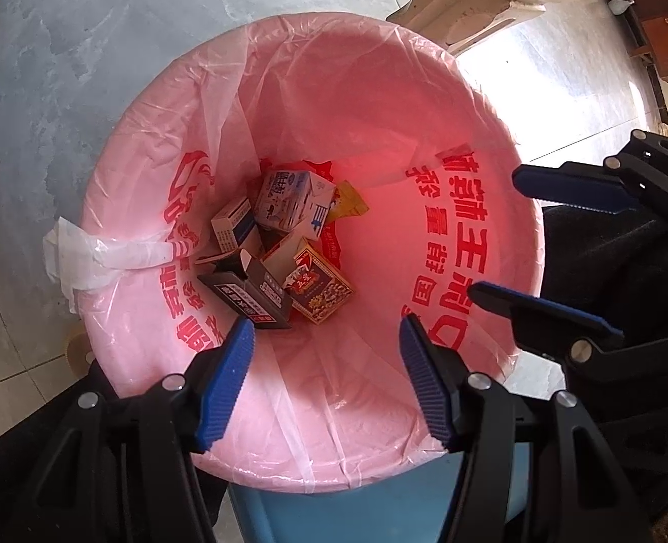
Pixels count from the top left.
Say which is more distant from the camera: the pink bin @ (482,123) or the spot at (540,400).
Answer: pink bin @ (482,123)
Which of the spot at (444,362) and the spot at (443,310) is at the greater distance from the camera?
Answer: spot at (443,310)
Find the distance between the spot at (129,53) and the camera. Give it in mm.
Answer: 276
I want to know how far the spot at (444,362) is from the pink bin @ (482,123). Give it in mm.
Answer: 140
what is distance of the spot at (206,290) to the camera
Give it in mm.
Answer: 257
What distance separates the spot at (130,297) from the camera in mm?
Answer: 125
